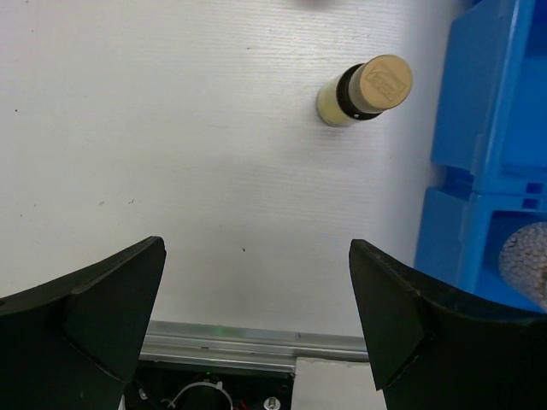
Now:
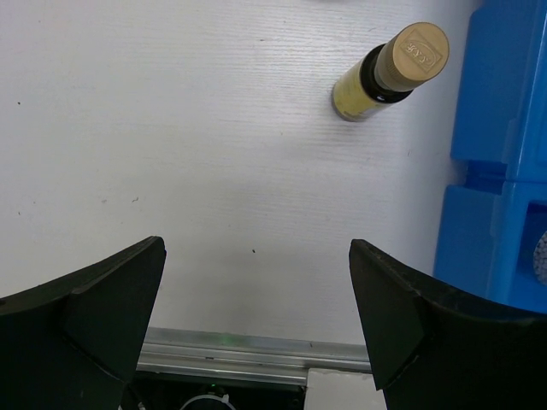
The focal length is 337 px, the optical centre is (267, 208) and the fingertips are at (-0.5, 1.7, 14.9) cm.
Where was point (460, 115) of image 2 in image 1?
[439, 121]
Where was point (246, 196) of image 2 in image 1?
[236, 198]
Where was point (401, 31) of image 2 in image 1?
[369, 61]
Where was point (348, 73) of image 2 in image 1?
[328, 86]
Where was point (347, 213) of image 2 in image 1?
[332, 213]
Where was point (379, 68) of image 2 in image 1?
[350, 92]
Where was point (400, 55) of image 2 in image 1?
[366, 84]
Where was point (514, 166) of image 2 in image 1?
[480, 179]
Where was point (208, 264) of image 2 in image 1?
[201, 261]
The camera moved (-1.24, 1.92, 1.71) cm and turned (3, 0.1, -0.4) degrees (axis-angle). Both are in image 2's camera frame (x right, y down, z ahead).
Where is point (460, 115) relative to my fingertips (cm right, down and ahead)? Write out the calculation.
Same point in image 1: (439, 121)
Lens distortion: small
Corrected for the turn = (439, 121) rotated by (-3, -0.1, 0.4) degrees = (437, 141)
Parallax in y = 141 − 115 = 26 px
Pixels from centre = 141 − 208 = -67 px
Depth = (focal length × move down − pixels from centre × move ahead) / parallax = (337 × 1.92 − (-67) × 1.71) / 26 = (647.04 − (-114.57)) / 26 = 761.61 / 26 = 29.3 cm
Right of the camera ≈ 17.0 cm
Down from the camera ≈ -8.2 cm
Offset = (right, down, depth) − fingertips = (17.0, -8.2, 29.3) − (-0.5, 1.7, 14.9) = (17.5, -9.9, 14.4) cm
Between the fingers? no
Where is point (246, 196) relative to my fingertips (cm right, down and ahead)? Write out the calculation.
Same point in image 1: (236, 198)
Lens distortion: small
Corrected for the turn = (236, 198) rotated by (-3, -0.1, 0.4) degrees = (235, 215)
Parallax in y = 215 − 196 = 19 px
Pixels from centre = 215 − 208 = 7 px
Depth = (focal length × move down − pixels from centre × move ahead) / parallax = (337 × 1.92 − 7 × 1.71) / 19 = (647.04 − 11.97) / 19 = 635.07 / 19 = 33.4 cm
Right of the camera = (x − centre x) × depth / focal length = (246 − 267) × 33.4 / 337 = -2.1 cm
Down from the camera = (y − centre y) × depth / focal length = (196 − 208) × 33.4 / 337 = -1.2 cm
Offset = (right, down, depth) − fingertips = (-2.1, -1.2, 33.4) − (-0.5, 1.7, 14.9) = (-1.6, -2.9, 18.5) cm
Between the fingers? no
